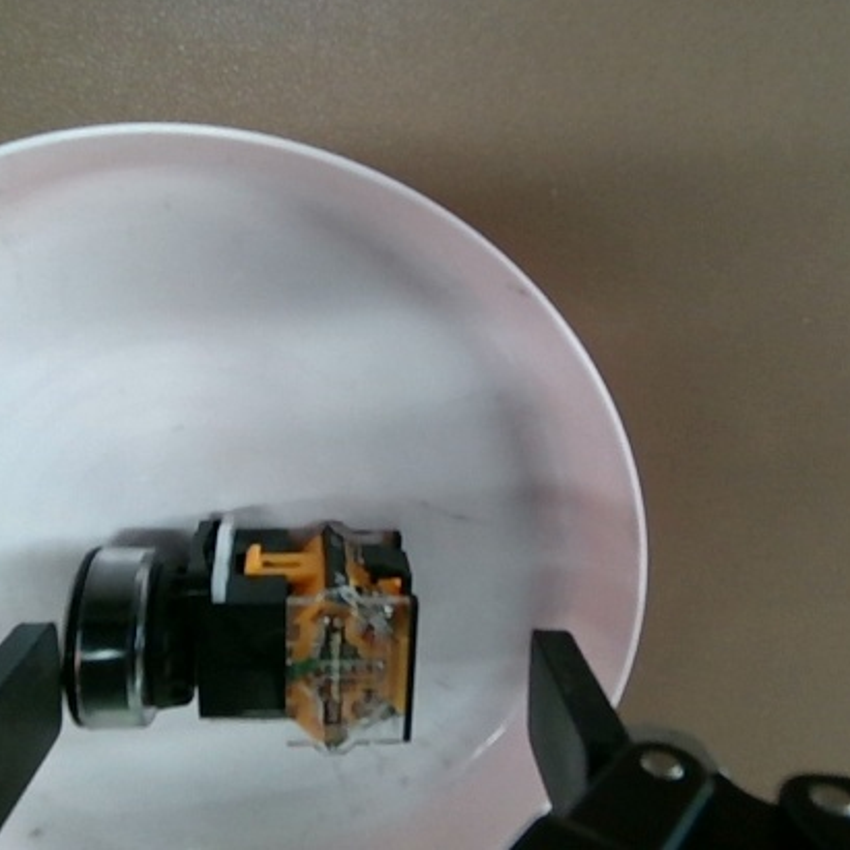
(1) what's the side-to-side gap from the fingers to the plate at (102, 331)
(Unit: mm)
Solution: left by 40mm
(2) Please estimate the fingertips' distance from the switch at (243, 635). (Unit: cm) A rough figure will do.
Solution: 2cm
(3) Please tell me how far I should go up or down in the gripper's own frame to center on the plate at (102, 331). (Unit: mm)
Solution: up by 65mm
